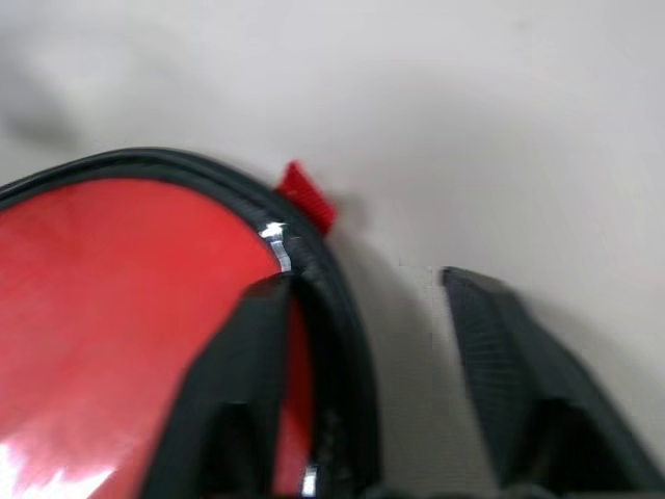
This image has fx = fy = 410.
what is the distance from camera to point x=339, y=177 minus the distance to the edging at x=333, y=281
About 0.037 meters.
what is the distance from camera to point x=287, y=187 minus the distance to point x=328, y=455
About 0.037 meters.
what is the distance from camera to point x=207, y=228 minus the distance to point x=293, y=339
About 0.021 meters.
